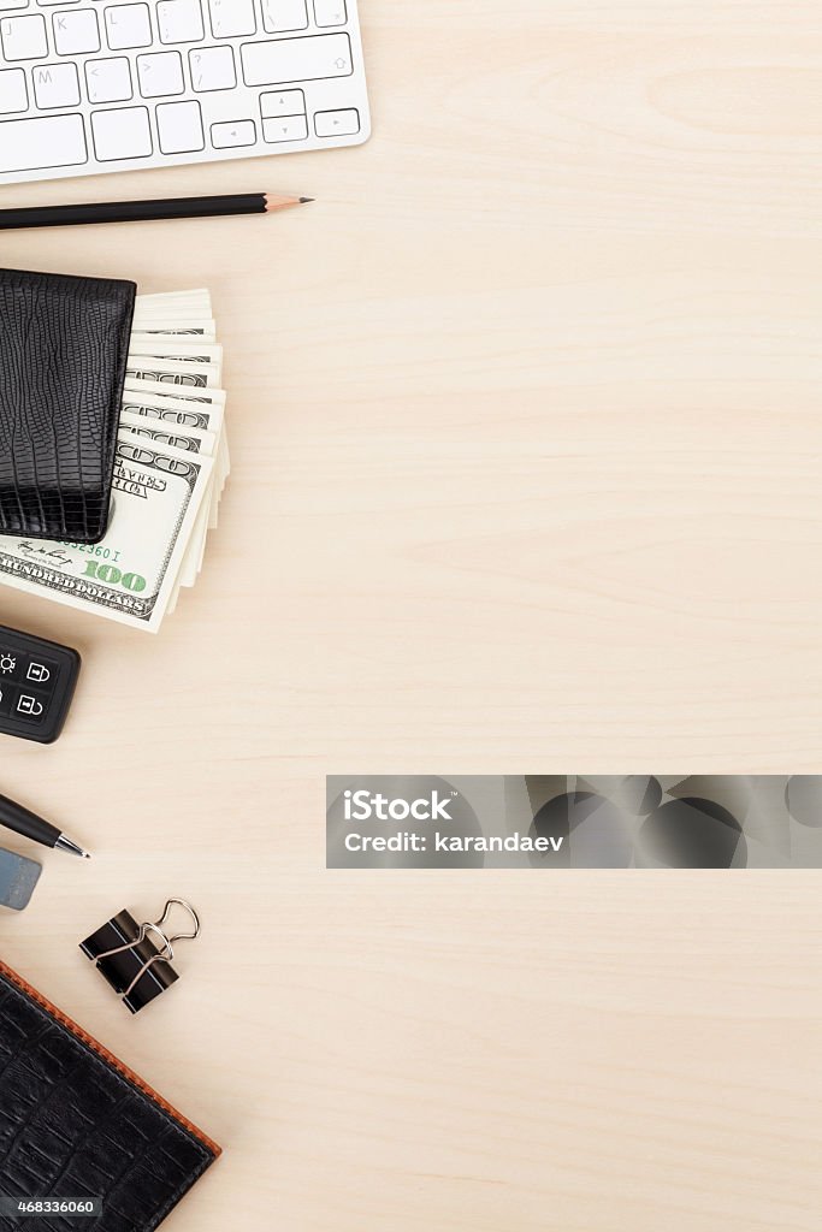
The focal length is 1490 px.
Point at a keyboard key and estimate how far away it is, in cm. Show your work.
Position in the image: (297, 59)
Edges: (243, 65), (350, 53)
Size in the image = sqrt((350 - 243)^2 + (65 - 53)^2) = 108 px
Real size ≈ 4.1 cm
Distance from the camera = focal length * real size / size in the image = 1490 * 4.1 / 108 = 56.6 cm
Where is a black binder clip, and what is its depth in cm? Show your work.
Position in the image: (139, 954)
Edges: (107, 979), (194, 910)
Size in the image = sqrt((194 - 107)^2 + (979 - 910)^2) = 111 px
Real size ≈ 4.2 cm
Distance from the camera = focal length * real size / size in the image = 1490 * 4.2 / 111 = 56.4 cm
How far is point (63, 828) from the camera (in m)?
0.576
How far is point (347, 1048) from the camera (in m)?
0.573
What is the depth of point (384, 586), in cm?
57.8
